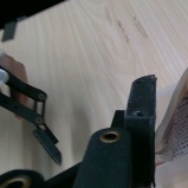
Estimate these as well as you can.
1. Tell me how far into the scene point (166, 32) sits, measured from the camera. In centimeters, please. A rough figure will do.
34
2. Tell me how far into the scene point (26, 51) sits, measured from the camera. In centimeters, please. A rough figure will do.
43
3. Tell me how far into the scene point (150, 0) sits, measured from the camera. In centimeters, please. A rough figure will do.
38
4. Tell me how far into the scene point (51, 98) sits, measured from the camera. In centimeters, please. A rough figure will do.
36
